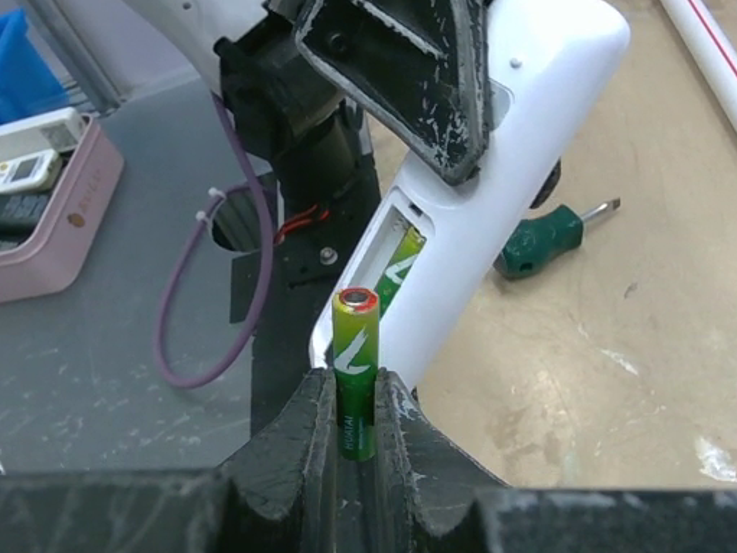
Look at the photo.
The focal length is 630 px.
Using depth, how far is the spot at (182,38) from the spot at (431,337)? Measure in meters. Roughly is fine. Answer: 0.34 metres.
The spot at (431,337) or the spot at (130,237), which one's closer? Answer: The spot at (431,337).
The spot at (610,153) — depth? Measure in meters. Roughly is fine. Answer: 0.45 metres.
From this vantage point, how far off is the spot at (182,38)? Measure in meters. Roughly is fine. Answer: 0.43 metres.
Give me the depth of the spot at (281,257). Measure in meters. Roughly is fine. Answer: 0.48 metres.
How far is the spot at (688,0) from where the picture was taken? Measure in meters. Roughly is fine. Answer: 0.50 metres.
